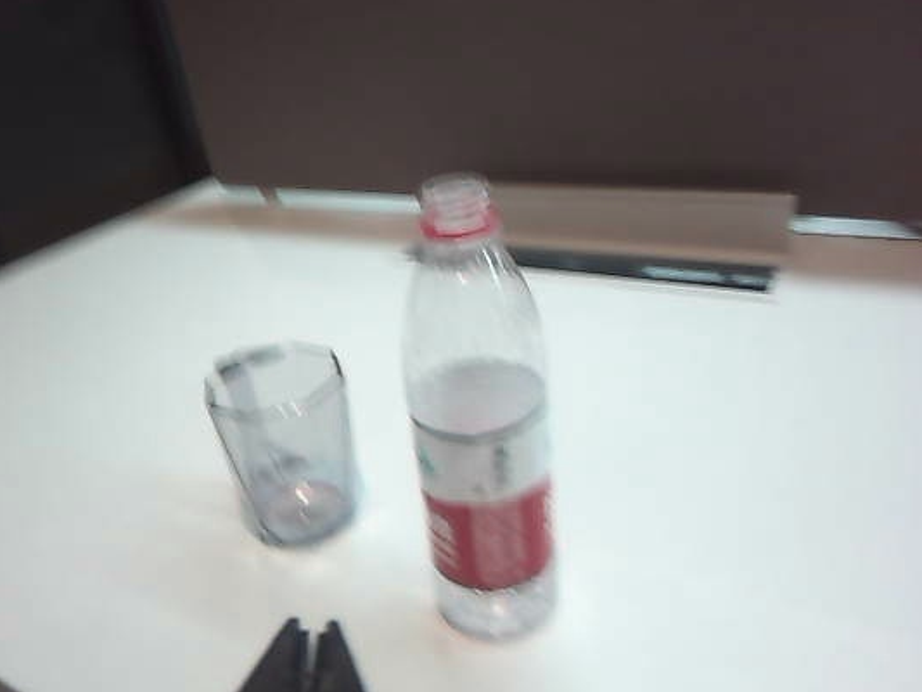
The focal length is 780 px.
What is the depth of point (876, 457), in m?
0.47
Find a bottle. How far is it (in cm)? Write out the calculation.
Location: (473, 345)
Edges: (411, 410), (544, 402)
Apparent size = √((544 - 411)² + (410 - 402)²) = 133 px
Actual size ≈ 5.7 cm
Distance from the camera = focal length × actual size / apparent size = 780 × 5.7 / 133 = 33.4 cm
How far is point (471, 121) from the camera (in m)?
0.86
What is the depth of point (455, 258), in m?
0.31
